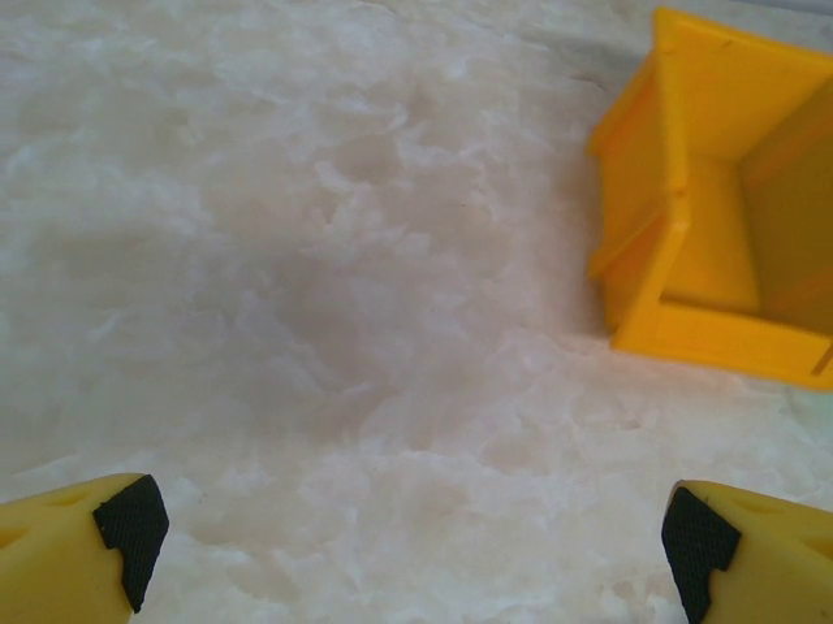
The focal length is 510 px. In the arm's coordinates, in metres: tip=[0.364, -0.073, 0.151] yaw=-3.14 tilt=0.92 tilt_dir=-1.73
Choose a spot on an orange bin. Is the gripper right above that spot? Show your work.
Orange bin: at (712, 148)
Going straight down, the gripper lands at: (343, 534)
Offset right in the image ≈ 0.226 m
Offset up in the image ≈ 0.239 m
Image right, in the arm's axes = (cos(yaw), sin(yaw)) = (cos(-3.14), sin(-3.14)) = (-1.000, -0.002)
Image up, in the arm's axes = (-sin(yaw), cos(yaw)) = (0.002, -1.000)
Move = offset right × image right + offset up × image up = 0.226 × (-1.000, -0.002) + 0.239 × (0.002, -1.000) = (-0.226, -0.239) m
Goal = tip + move = (0.364, -0.073) + (-0.226, -0.239) = (0.138, -0.312) m
Length of the move = √((-0.226)² + (-0.239)²) = 0.329 m
Lined up (within 0.02 m)? 0.329 ≥ 0.02, so no
